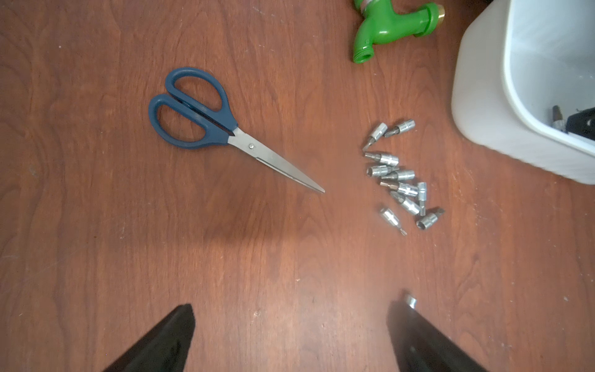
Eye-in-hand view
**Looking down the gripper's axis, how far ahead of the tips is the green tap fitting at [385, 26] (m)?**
0.189 m.

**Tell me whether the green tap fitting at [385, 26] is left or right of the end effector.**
Right.

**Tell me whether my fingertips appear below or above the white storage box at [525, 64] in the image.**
Below.

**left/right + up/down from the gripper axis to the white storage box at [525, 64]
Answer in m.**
0.284 m right, 0.103 m up.

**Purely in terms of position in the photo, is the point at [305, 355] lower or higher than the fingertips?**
Lower.

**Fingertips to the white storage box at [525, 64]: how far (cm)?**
37.9 cm.

